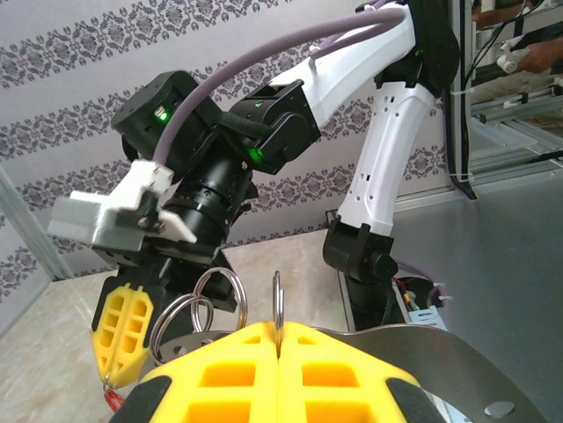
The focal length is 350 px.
Depth of the spot at 64,68 from the viewer (centimeters)?
68.4 cm
What is the direct line distance between the spot at 498,177 and the spot at 90,249 (centimeters)?
100.1 cm
Given 200 cm, is the spot at 90,249 nearer the camera than that? (yes/no)
yes
Could you estimate how far the spot at 97,182 is from the camera (centimeters)?
80.9 cm
Tell me how far into the scene the spot at 67,382 sits, measured from the camera. Report lengths in centimeters.
55.7 cm
